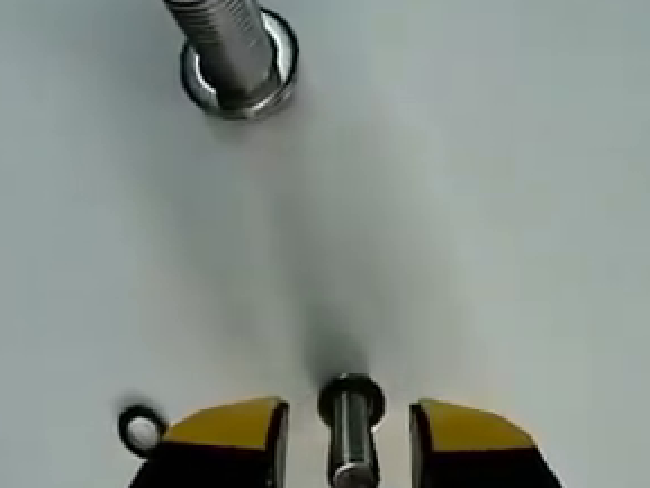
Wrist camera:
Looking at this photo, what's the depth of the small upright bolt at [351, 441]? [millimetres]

Roughly 98 millimetres.

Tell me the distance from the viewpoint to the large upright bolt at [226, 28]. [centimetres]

That's 9.6 centimetres.

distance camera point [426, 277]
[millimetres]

About 142 millimetres from the camera.

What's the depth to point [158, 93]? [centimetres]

Roughly 14.9 centimetres from the viewpoint.

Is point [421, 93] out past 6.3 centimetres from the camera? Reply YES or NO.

YES

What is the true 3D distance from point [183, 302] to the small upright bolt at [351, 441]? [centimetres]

Looks like 7.2 centimetres.

